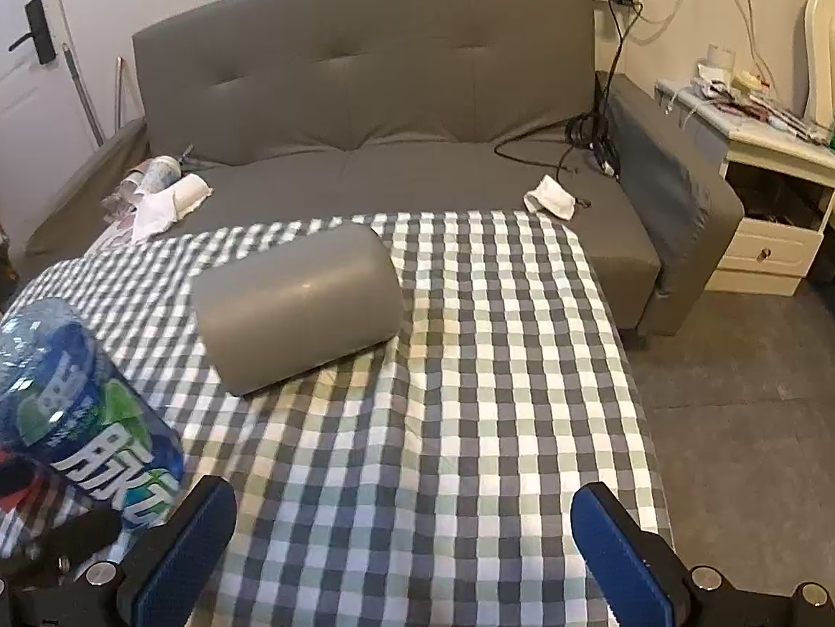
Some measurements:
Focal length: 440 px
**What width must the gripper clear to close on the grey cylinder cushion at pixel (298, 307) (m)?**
0.067

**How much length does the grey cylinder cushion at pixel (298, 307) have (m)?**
0.101

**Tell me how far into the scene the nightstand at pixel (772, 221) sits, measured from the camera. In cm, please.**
81.1

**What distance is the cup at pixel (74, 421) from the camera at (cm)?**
13.7

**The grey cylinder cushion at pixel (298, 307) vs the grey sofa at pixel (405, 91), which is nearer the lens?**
grey cylinder cushion

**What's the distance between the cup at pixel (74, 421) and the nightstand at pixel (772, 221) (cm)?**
133.0

